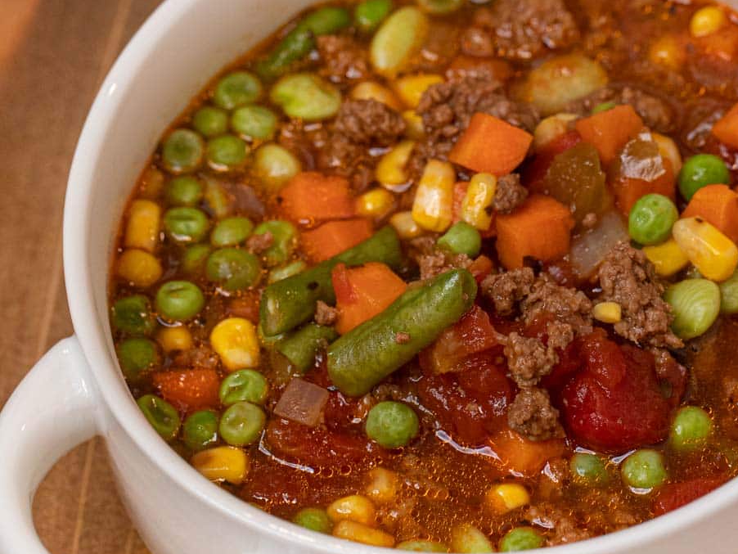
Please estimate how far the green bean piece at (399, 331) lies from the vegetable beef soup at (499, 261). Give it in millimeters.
27 mm
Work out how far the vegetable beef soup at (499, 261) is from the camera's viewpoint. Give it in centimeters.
40.0 cm
